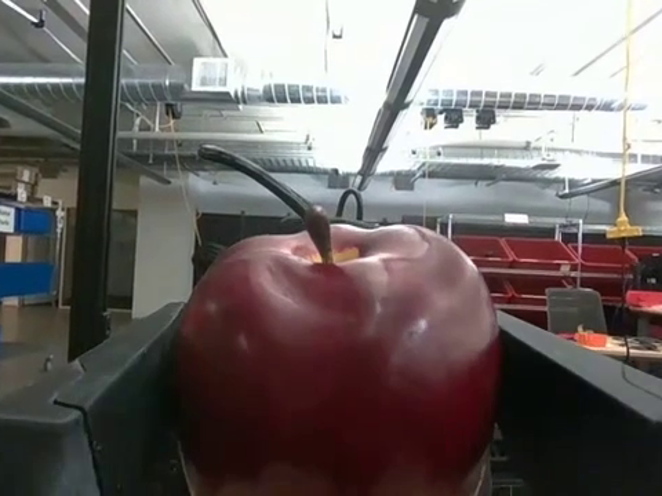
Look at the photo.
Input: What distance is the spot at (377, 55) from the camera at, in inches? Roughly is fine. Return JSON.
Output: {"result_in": 155}
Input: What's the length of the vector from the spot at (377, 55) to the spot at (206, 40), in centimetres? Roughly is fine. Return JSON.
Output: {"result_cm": 148}
